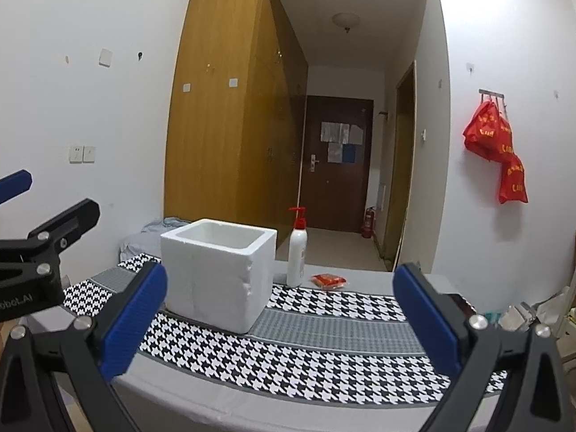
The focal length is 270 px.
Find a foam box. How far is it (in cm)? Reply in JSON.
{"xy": [218, 264], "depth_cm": 42.7}
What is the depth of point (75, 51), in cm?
92.4
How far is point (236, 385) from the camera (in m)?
0.304
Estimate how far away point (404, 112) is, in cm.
270.6
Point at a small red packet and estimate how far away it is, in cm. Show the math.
Position in the image: (324, 281)
Endpoints: (312, 281), (347, 281)
Apparent size = 347 − 312 = 35 px
Real size ≈ 8.8 cm
Distance = focal length × real size ÷ apparent size = 270 × 8.8 ÷ 35 = 67.9 cm
